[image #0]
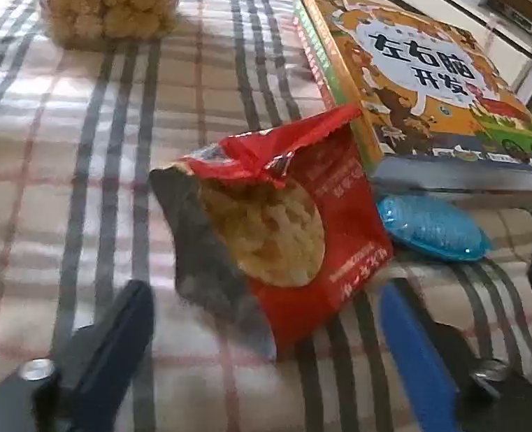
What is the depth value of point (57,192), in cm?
It's 16.0 centimeters away.
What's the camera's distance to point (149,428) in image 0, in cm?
Point (149,428) in image 0 sits about 11.4 centimeters away.
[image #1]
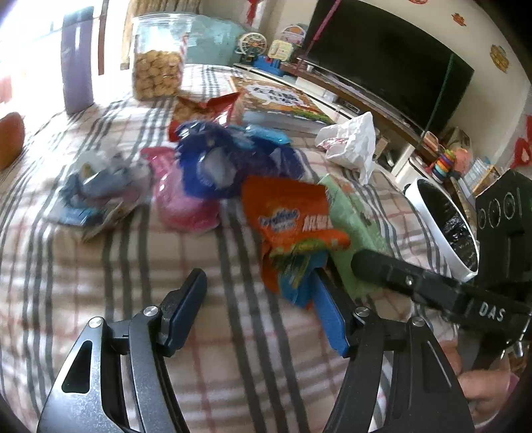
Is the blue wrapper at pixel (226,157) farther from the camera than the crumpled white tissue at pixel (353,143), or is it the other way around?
The crumpled white tissue lies farther out.
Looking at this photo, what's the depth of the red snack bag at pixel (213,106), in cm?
The red snack bag at pixel (213,106) sits about 18.8 centimeters away.
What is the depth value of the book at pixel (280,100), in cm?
That's 28.7 centimeters.
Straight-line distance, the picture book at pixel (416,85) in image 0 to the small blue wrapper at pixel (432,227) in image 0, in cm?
About 9.7 centimeters.
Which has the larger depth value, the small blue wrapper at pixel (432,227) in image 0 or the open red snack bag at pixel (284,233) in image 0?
The small blue wrapper, by depth.
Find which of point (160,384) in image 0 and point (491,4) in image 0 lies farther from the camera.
Point (491,4) in image 0 is further away.
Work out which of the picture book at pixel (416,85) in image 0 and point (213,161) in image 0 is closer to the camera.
Point (213,161) in image 0 is the nearer one.
